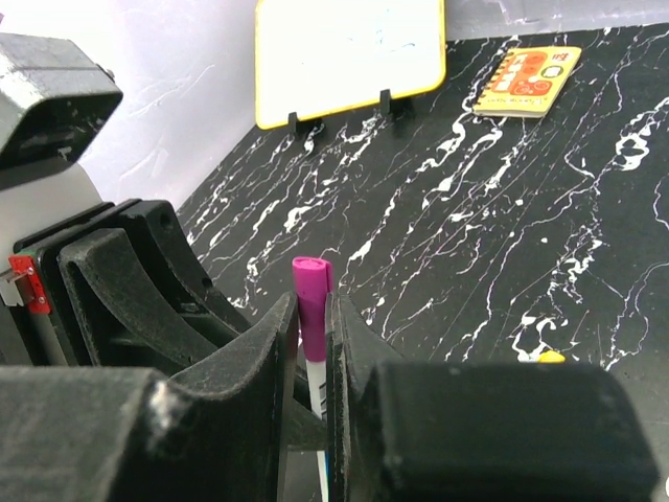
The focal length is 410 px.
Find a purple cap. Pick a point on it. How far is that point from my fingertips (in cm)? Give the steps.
Where the fingertips would meet: pixel (312, 301), depth ≈ 14.9 cm
Purple cap: pixel (312, 272), depth ≈ 14.1 cm
Ahead = object depth - fingertip depth = 14.1 - 14.9 = -0.8 cm
Right of the fingertips ≈ 0.0 cm
Down from the fingertips ≈ -1.1 cm
Distance = sqrt(ahead^2 + right^2 + down^2) = sqrt((-0.8)^2 + 0.0^2 + (-1.1)^2) = 1.4 cm
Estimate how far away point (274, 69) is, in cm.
62.2
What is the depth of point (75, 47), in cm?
13.0
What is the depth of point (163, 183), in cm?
67.3
